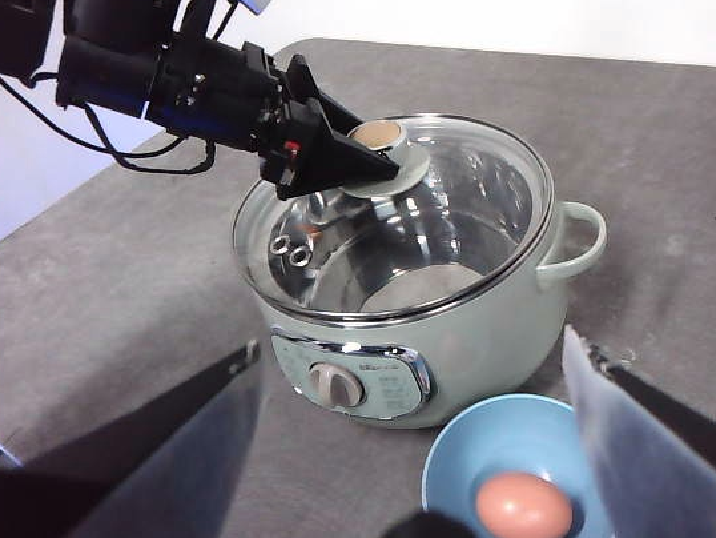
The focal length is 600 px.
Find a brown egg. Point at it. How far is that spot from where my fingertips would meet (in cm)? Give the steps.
Where the fingertips would meet: pixel (418, 358), depth ≈ 13.4 cm
Brown egg: pixel (522, 508), depth ≈ 36.0 cm
Forward = object depth - fingertip depth = 36.0 - 13.4 = 22.6 cm
Right of the fingertips ≈ 6.2 cm
Down from the fingertips ≈ 13.3 cm
Straight-line distance = √(forward² + right² + down²) = √(22.6² + 6.2² + 13.3²) = 26.9 cm
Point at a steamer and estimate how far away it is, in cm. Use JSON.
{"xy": [515, 310], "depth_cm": 38.9}
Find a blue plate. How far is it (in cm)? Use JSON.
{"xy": [449, 470], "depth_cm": 38.7}
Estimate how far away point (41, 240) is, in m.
0.747
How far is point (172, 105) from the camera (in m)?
0.331
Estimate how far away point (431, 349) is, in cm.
37.3
